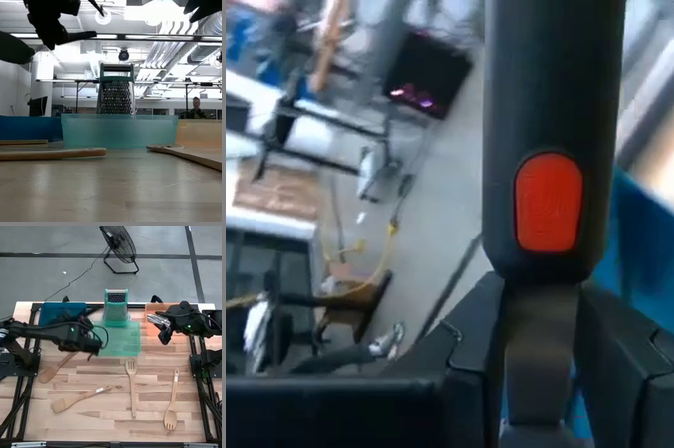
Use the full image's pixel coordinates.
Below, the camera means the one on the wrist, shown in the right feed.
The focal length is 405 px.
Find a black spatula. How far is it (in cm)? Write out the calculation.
Location: (547, 187)
Edges: (485, 138), (612, 143)
Apparent size = sqrt((612 - 485)^2 + (143 - 138)^2) = 127 px
Physical size: about 2.4 cm
Depth = focal length * physical size / apparent size = 405 * 2.4 / 127 = 7.7 cm
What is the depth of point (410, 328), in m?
2.62
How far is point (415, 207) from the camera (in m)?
2.98
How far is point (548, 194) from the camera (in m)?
0.08
